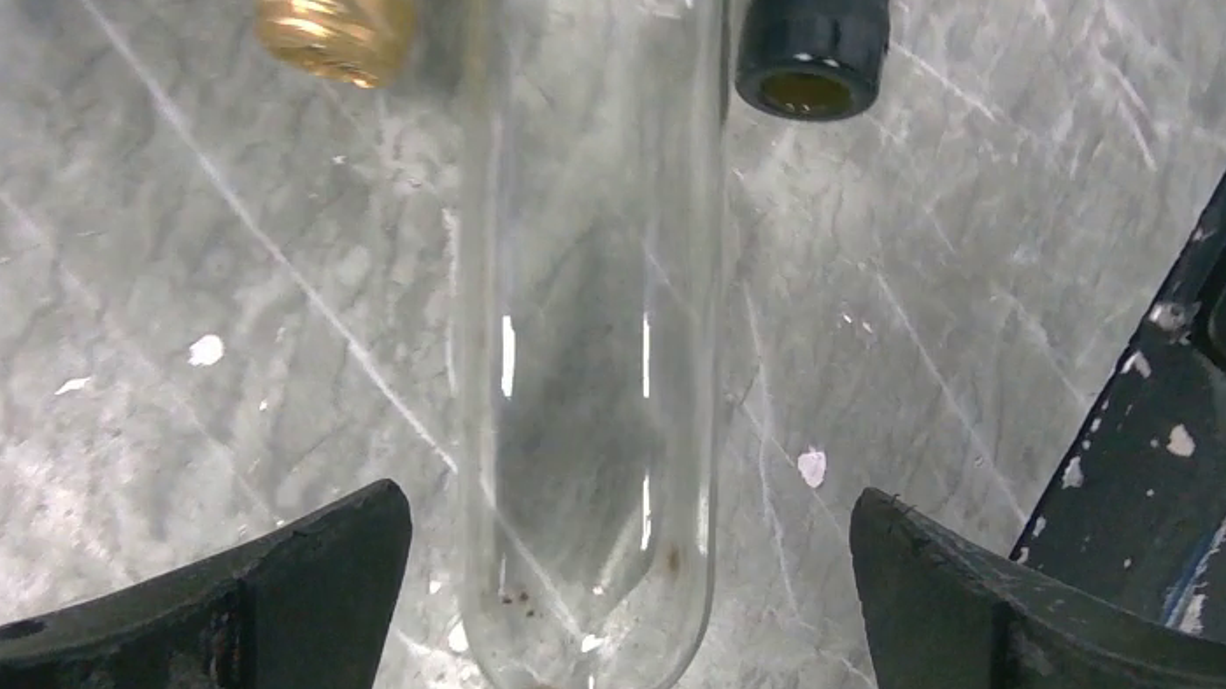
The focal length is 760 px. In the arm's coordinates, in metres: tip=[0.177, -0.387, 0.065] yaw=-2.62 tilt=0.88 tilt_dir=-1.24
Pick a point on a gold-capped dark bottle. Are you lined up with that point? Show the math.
Gold-capped dark bottle: pixel (335, 28)
Going straight down, the gripper lands at: (587, 469)
Offset right in the picture ≈ -0.056 m
Offset up in the picture ≈ 0.090 m
Picture right, in the arm's axes = (cos(yaw), sin(yaw)) = (cos(-2.62), sin(-2.62)) = (-0.867, -0.498)
Picture up, in the arm's axes = (-sin(yaw), cos(yaw)) = (0.498, -0.867)
Move = offset right * picture right + offset up * picture up = -0.056 * (-0.867, -0.498) + 0.090 * (0.498, -0.867) = (0.093, -0.050) m
New position = tip + move = (0.177, -0.387) + (0.093, -0.050) = (0.270, -0.437) m
Length of the move = sqrt(0.093^2 + (-0.050)^2) = 0.106 m
Lined up (within 0.02 m)? 0.106 >= 0.02, so no
